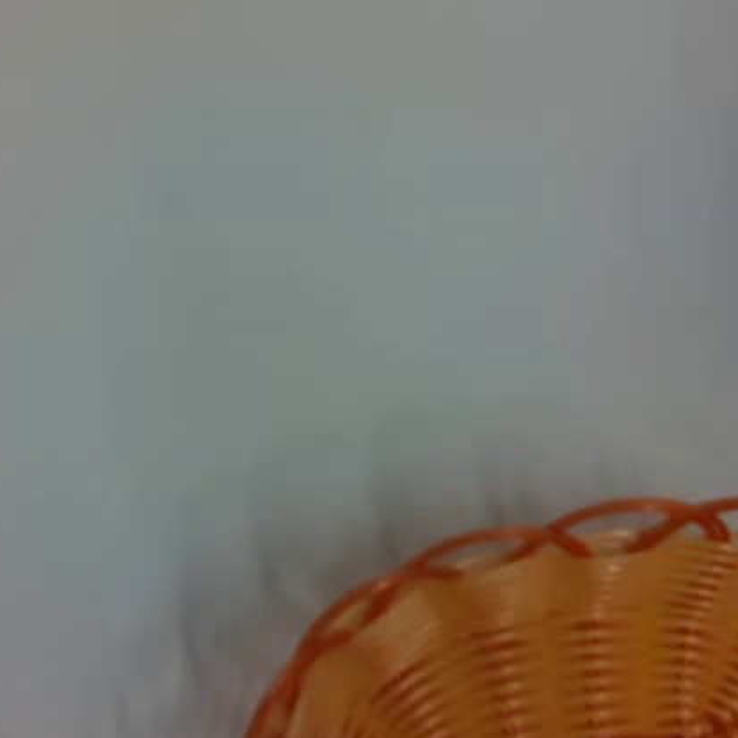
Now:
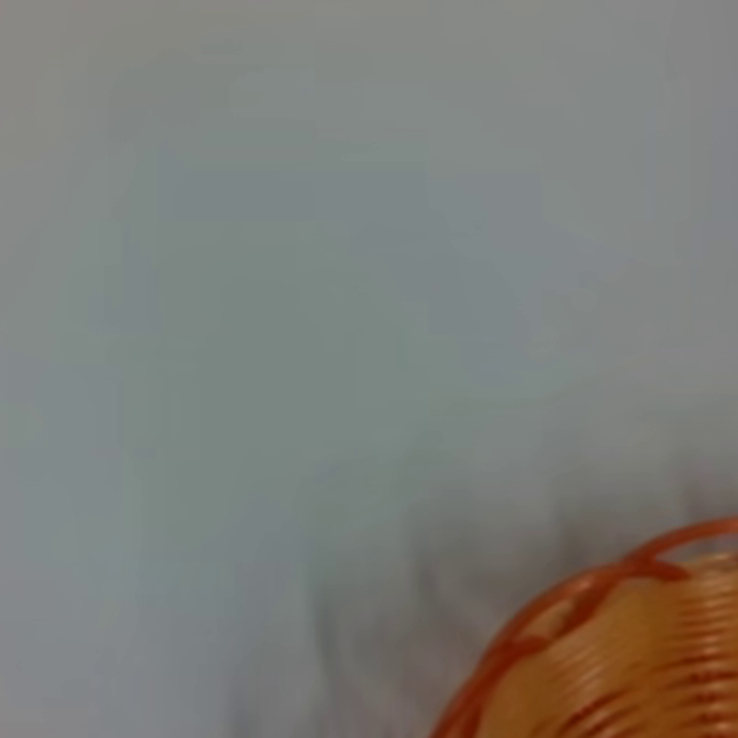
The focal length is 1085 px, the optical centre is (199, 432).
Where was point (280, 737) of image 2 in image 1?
[146, 711]
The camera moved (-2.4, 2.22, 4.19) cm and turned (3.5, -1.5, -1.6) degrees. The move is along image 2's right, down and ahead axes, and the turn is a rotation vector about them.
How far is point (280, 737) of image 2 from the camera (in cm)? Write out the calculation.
Same point in image 1: (146, 711)
Lens distortion: small
Corrected for the turn = (146, 711) rotated by (-3.5, 1.5, 1.6) degrees = (165, 781)
Parallax in x = 165 - 280 = -115 px
Pixels from centre = 165 - 199 = -34 px
Depth = (focal length * move right - pixels from centre * move ahead) / parallax = (1085 * (-2.4) - (-34) * 4.19) / (-115) = (-2604 - (-142.46)) / (-115) = -2461.54 / (-115) = 21.4 cm
